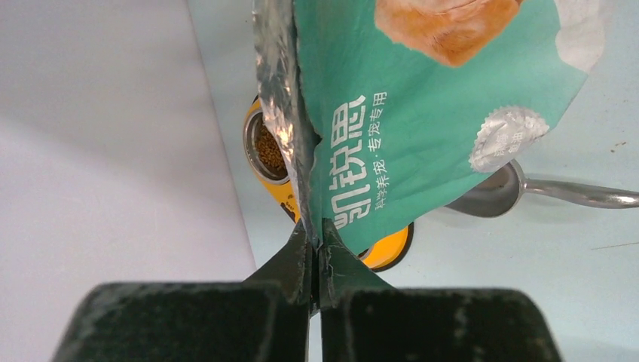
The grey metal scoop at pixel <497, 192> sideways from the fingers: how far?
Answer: Right by 199 mm
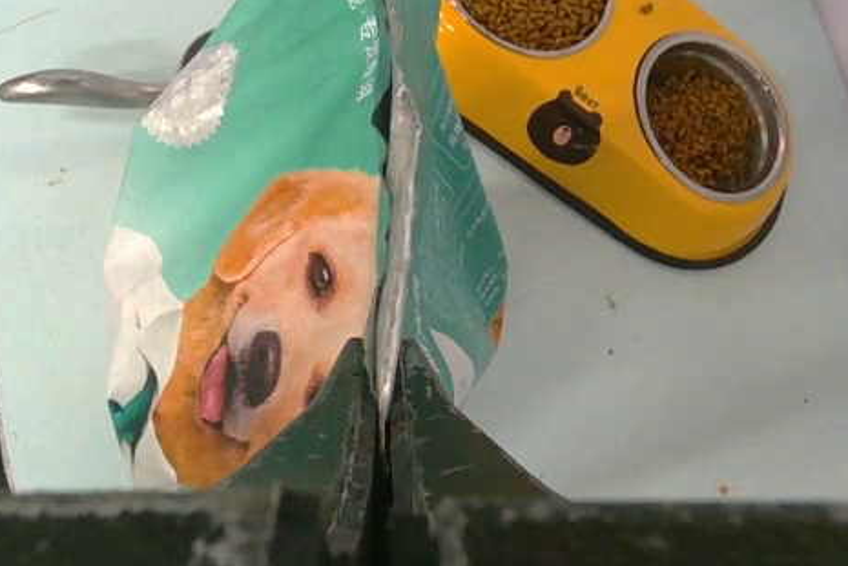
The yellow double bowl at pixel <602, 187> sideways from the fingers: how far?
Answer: Right by 151 mm
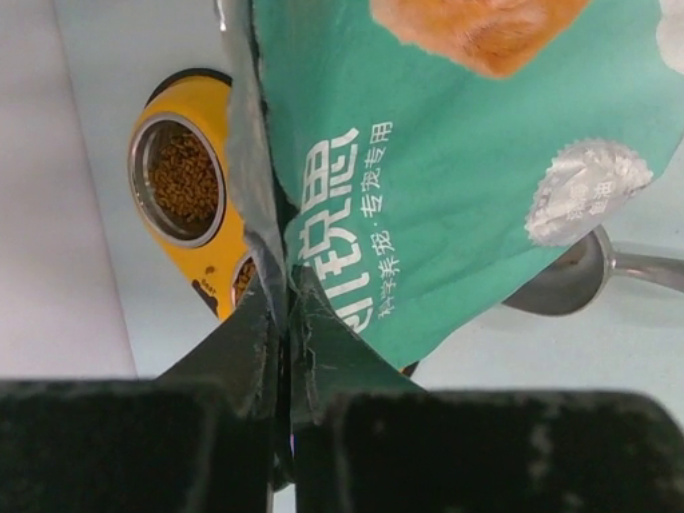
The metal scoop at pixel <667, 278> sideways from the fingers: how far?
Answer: Right by 223 mm
